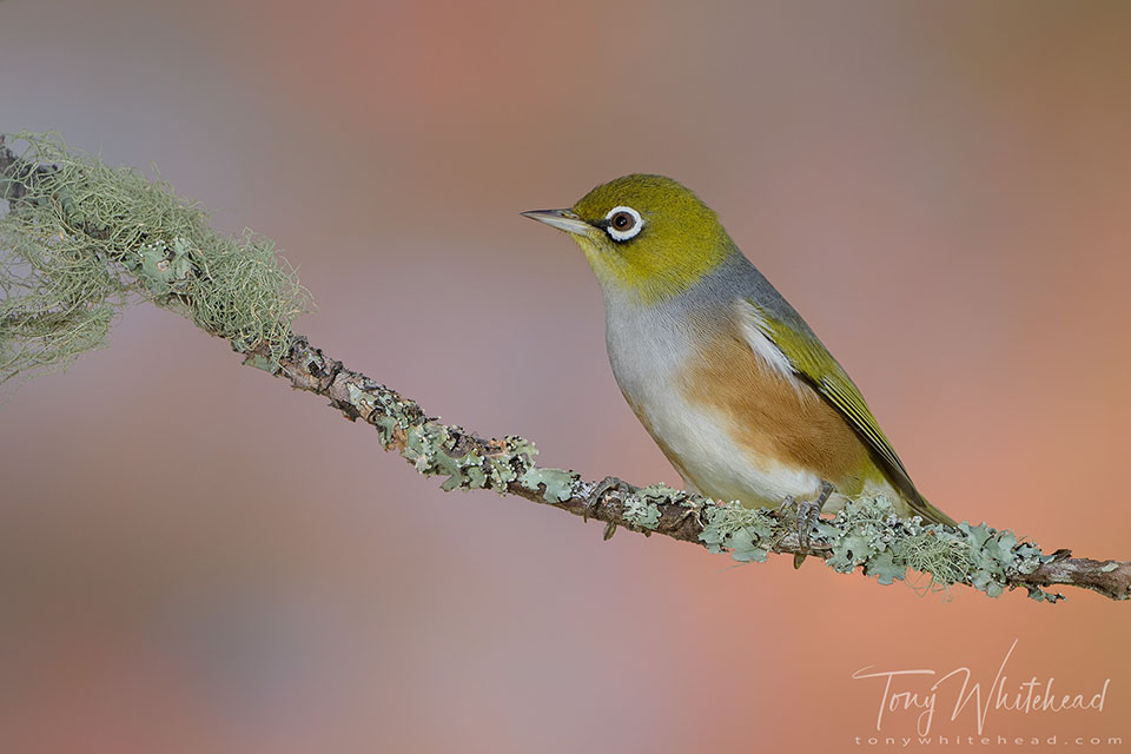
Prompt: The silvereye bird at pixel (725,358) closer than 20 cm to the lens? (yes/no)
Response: no

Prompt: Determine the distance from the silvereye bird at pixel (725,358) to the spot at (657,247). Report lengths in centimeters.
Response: 2.7 cm

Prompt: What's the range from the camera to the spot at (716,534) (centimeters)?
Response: 26.7 cm

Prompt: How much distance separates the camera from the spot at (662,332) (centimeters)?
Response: 29.2 cm

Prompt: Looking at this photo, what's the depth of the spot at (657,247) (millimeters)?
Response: 297 mm

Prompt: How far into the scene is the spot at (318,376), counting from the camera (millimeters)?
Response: 258 mm

